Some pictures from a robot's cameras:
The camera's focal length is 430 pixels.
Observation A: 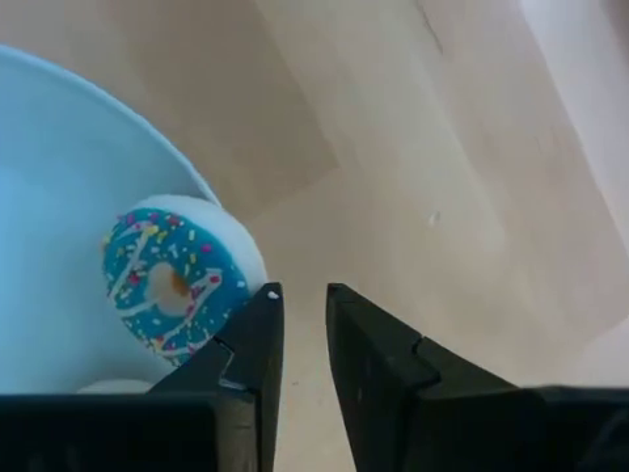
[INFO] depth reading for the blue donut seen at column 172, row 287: 10.7cm
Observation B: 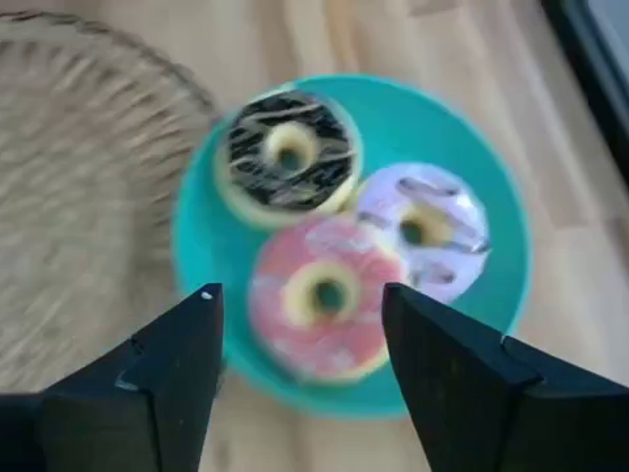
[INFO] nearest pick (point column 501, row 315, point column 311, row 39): Point column 501, row 315
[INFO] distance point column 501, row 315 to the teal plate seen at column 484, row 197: 7.0cm
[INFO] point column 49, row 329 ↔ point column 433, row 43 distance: 31.5cm
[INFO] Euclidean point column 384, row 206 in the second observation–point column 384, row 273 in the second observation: 6.0cm
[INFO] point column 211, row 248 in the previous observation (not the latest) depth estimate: 10.4cm
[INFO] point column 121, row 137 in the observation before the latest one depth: 11.8cm
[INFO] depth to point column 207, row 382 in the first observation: 5.9cm
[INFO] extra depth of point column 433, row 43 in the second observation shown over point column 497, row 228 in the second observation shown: 4.8cm
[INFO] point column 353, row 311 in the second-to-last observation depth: 8.8cm
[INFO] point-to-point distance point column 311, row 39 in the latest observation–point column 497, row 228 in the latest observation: 18.0cm
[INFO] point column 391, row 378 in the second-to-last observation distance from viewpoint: 6.6cm
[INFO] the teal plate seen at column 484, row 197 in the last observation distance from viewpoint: 26.9cm
